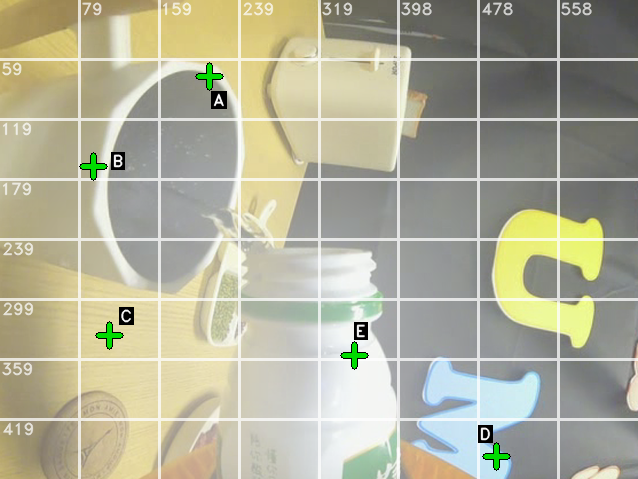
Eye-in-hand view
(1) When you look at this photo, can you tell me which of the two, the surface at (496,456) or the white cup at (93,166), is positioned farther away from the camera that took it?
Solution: the surface at (496,456)
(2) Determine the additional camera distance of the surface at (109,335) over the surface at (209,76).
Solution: ~126 millimeters
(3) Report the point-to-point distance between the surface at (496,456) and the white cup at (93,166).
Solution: ~942 millimeters
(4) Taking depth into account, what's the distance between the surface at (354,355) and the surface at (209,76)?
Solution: ~102 millimeters
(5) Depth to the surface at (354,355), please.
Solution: ~85 millimeters
